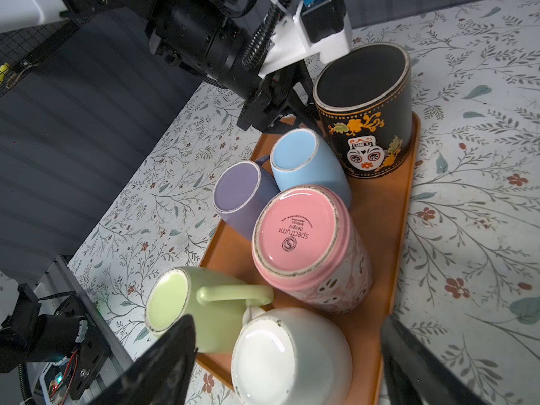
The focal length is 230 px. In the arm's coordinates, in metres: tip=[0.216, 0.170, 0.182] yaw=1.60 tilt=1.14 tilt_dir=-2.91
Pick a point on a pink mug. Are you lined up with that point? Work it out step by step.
Pink mug: at (309, 253)
Where the gripper would land if it went straight down: (358, 352)
Error right in the picture ~ -0.005 m
Error up in the picture ~ 0.052 m
Picture right, in the arm's axes = (cos(yaw), sin(yaw)) = (cos(1.60), sin(1.60)) = (-0.029, 1.000)
Picture up, in the arm's axes = (-sin(yaw), cos(yaw)) = (-1.000, -0.029)
Move = error right * picture right + error up * picture up = -0.005 * (-0.029, 1.000) + 0.052 * (-1.000, -0.029) = (-0.052, -0.007) m
Target = tip + move = (0.216, 0.170) + (-0.052, -0.007) = (0.164, 0.163) m
Distance to move = sqrt((-0.052)**2 + (-0.007)**2) = 0.052 m
Lined up (within 0.02 m)? 0.052 >= 0.02, so no
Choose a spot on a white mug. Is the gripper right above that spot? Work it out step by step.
White mug: at (291, 355)
Where the gripper would land if it went straight down: (358, 352)
Error right in the picture ~ -0.027 m
Error up in the picture ~ -0.005 m
Picture right, in the arm's axes = (cos(yaw), sin(yaw)) = (cos(1.60), sin(1.60)) = (-0.029, 1.000)
Picture up, in the arm's axes = (-sin(yaw), cos(yaw)) = (-1.000, -0.029)
Move = error right * picture right + error up * picture up = -0.027 * (-0.029, 1.000) + (-0.005) * (-1.000, -0.029) = (0.006, -0.027) m
Target = tip + move = (0.216, 0.170) + (0.006, -0.027) = (0.222, 0.143) m
Distance to move = sqrt(0.006**2 + (-0.027)**2) = 0.028 m
Lined up (within 0.02 m)? 0.028 >= 0.02, so no
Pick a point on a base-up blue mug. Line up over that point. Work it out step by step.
Base-up blue mug: at (305, 162)
Where the gripper would land if it went straight down: (358, 352)
Error right in the picture ~ -0.006 m
Error up in the picture ~ 0.145 m
Picture right, in the arm's axes = (cos(yaw), sin(yaw)) = (cos(1.60), sin(1.60)) = (-0.029, 1.000)
Picture up, in the arm's axes = (-sin(yaw), cos(yaw)) = (-1.000, -0.029)
Move = error right * picture right + error up * picture up = -0.006 * (-0.029, 1.000) + 0.145 * (-1.000, -0.029) = (-0.145, -0.010) m
Target = tip + move = (0.216, 0.170) + (-0.145, -0.010) = (0.071, 0.160) m
Distance to move = sqrt((-0.145)**2 + (-0.010)**2) = 0.145 m
Lined up before the move (within 0.02 m)? 0.145 >= 0.02, so no
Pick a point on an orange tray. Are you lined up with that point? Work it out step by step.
Orange tray: at (379, 214)
Where the gripper would land if it went straight down: (358, 352)
Error right in the picture ~ 0.051 m
Error up in the picture ~ 0.132 m
Picture right, in the arm's axes = (cos(yaw), sin(yaw)) = (cos(1.60), sin(1.60)) = (-0.029, 1.000)
Picture up, in the arm's axes = (-sin(yaw), cos(yaw)) = (-1.000, -0.029)
Move = error right * picture right + error up * picture up = 0.051 * (-0.029, 1.000) + 0.132 * (-1.000, -0.029) = (-0.133, 0.047) m
Target = tip + move = (0.216, 0.170) + (-0.133, 0.047) = (0.083, 0.217) m
Distance to move = sqrt((-0.133)**2 + 0.047**2) = 0.141 m
Lined up (within 0.02 m)? 0.141 >= 0.02, so no
